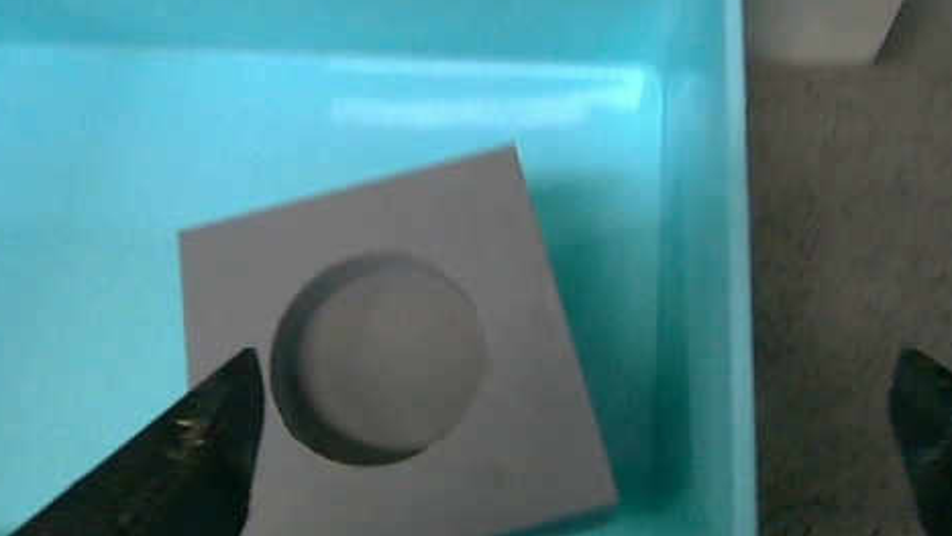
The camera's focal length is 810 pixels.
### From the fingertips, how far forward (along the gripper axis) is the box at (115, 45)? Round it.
25cm

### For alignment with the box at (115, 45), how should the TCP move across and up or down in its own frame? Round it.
left 17cm, down 5cm

